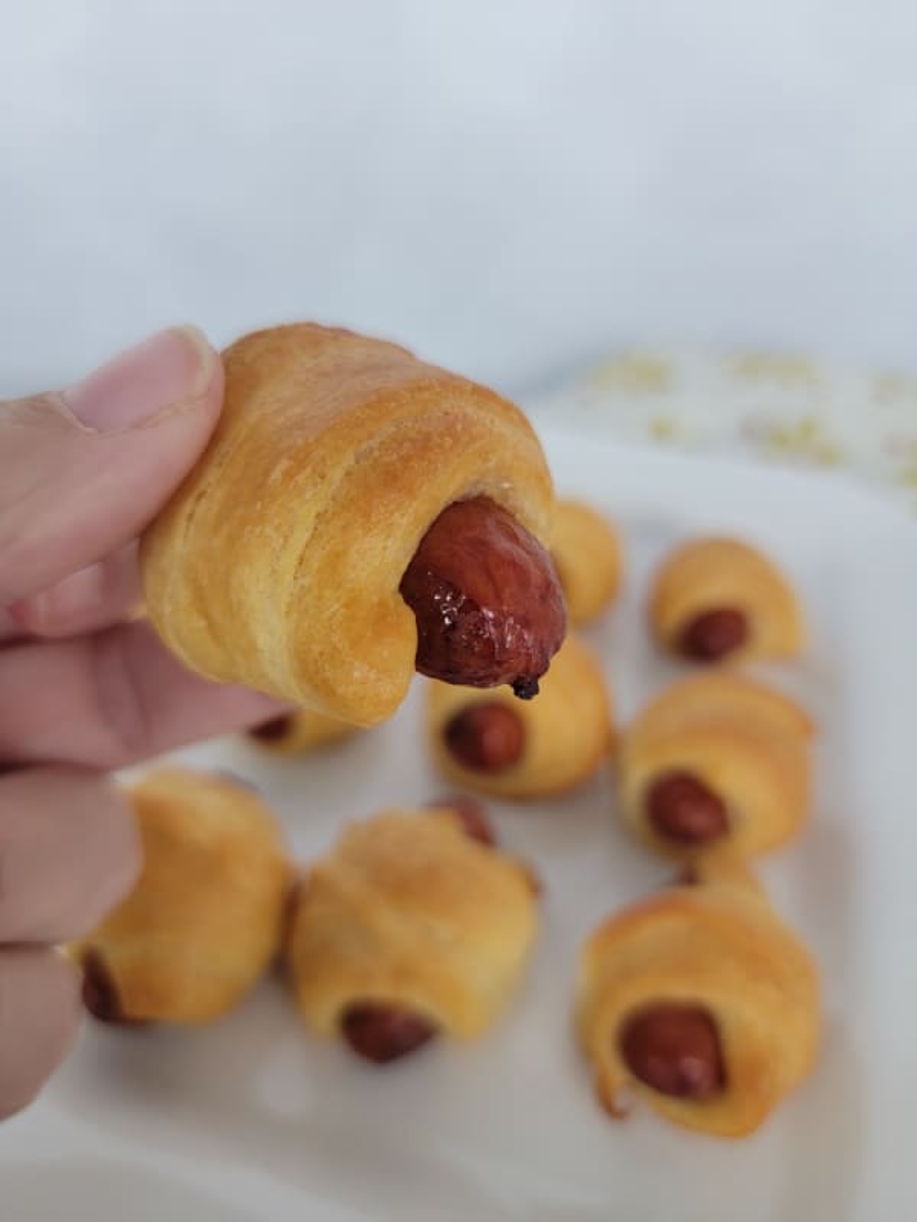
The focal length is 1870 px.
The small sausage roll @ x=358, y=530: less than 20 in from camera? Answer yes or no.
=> Yes
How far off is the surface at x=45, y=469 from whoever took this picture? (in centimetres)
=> Close to 19.5 cm.
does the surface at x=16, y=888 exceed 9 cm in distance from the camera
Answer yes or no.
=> Yes
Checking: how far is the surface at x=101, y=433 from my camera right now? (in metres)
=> Estimated at 0.197 m.
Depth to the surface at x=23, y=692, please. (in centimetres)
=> 24.9 cm, roughly.
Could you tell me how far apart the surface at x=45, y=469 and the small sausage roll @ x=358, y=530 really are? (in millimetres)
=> Around 38 mm.
